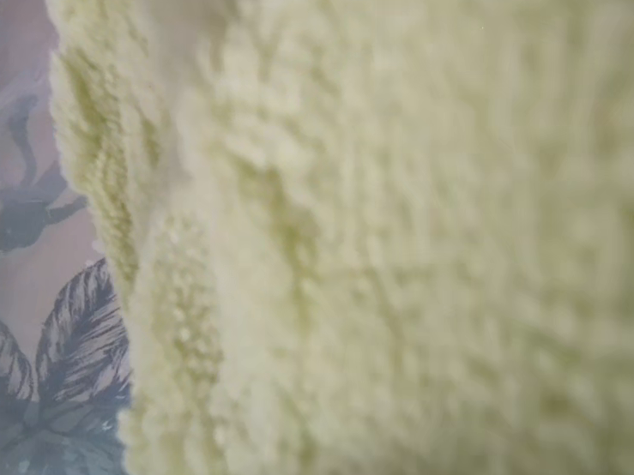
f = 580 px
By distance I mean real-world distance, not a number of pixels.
d(the spot at (85, 309), the spot at (53, 297)) ... 0.03 m
Euclidean the spot at (63, 4)–the spot at (293, 54) ... 0.09 m
lens-to-spot at (53, 297) distance ... 0.62 m
direct distance the spot at (8, 386)–the spot at (63, 123) ... 0.55 m
viewer distance to the spot at (293, 54) ... 0.05 m
the spot at (8, 386) depth (from camera) ... 0.60 m
closest to lens, the spot at (63, 123) or the spot at (25, 222) ... The spot at (63, 123)
